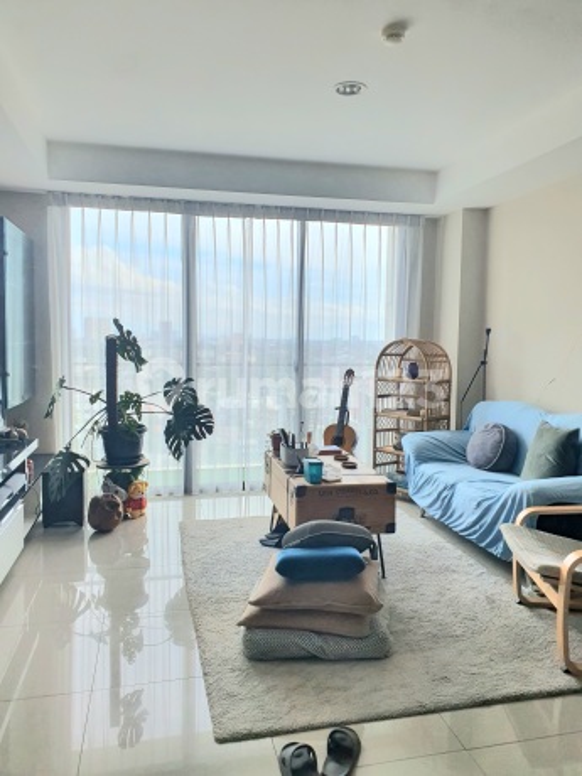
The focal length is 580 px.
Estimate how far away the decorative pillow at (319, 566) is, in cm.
263.0
